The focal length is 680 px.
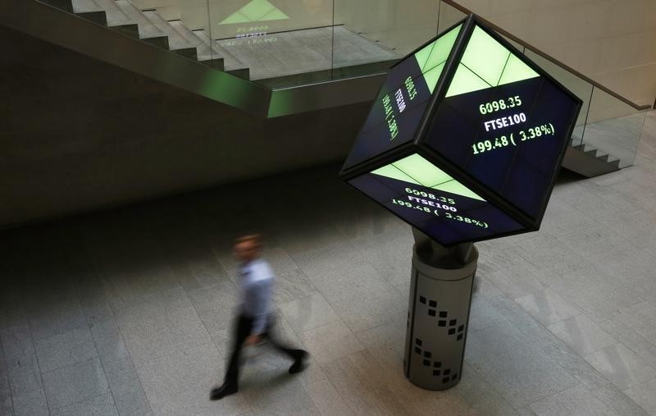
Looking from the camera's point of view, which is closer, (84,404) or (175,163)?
(84,404)

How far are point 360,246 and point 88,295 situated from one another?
3.67 m

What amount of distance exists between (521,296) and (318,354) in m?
2.81

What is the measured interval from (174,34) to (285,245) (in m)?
3.40

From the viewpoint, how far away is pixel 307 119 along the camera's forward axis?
11.4 metres

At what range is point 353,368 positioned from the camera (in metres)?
7.45

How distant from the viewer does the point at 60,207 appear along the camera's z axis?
391 inches

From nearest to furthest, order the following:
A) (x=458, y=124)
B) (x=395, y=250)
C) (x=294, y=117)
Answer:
(x=458, y=124)
(x=395, y=250)
(x=294, y=117)

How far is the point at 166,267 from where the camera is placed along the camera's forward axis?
9062 millimetres

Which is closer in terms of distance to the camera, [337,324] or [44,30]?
[44,30]

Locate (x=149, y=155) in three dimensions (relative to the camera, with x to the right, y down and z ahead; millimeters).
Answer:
(-2686, -790, 10211)

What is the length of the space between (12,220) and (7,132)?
1386 millimetres

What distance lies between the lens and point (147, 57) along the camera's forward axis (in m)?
7.28

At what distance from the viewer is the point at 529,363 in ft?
24.8

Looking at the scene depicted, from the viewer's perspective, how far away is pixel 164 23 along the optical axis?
7402 millimetres

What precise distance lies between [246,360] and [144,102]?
14.1 ft

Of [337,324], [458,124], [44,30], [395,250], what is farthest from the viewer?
[395,250]

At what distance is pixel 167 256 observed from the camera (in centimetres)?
927

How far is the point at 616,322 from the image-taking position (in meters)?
8.27

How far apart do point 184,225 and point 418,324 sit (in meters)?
4.46

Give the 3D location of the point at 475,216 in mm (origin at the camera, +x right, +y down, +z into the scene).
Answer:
(1225, 68, 5645)

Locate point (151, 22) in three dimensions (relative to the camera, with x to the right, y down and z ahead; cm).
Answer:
(-190, -199, 729)

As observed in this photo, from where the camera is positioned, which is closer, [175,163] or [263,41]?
[263,41]
